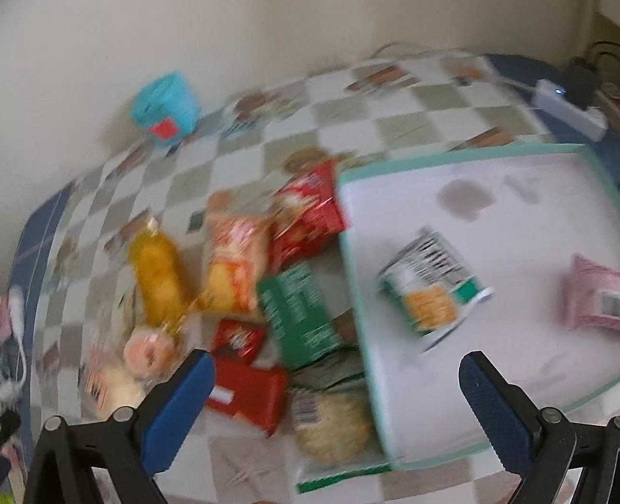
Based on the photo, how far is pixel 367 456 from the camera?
0.15 m

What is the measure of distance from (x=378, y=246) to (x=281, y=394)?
136mm

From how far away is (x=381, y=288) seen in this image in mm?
199

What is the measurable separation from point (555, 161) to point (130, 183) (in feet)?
1.84

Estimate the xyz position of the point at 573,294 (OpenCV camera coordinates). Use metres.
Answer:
(0.200, 0.030, 0.155)

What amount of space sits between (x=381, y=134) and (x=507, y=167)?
5.48 inches

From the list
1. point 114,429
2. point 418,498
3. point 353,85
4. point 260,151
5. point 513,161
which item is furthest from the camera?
point 353,85

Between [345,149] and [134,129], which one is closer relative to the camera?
[345,149]

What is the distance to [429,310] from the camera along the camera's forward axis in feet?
0.57

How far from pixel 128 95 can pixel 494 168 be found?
53.4cm

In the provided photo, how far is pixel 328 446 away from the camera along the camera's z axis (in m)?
0.16

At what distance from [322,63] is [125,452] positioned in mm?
486

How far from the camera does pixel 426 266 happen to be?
0.19 m

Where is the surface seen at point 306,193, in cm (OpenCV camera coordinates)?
(-0.3, -4.4, 22.1)

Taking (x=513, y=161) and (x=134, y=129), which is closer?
(x=513, y=161)

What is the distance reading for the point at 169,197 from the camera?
1.093ft

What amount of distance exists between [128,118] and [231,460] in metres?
0.52

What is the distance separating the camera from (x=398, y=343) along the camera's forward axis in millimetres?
194

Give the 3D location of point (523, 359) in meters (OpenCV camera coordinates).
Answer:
(0.155, 0.078, 0.162)

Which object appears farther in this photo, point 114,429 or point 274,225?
point 274,225

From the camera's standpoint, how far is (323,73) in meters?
0.38

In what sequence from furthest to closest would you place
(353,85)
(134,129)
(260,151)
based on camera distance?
(134,129)
(353,85)
(260,151)

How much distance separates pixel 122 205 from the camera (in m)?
0.36
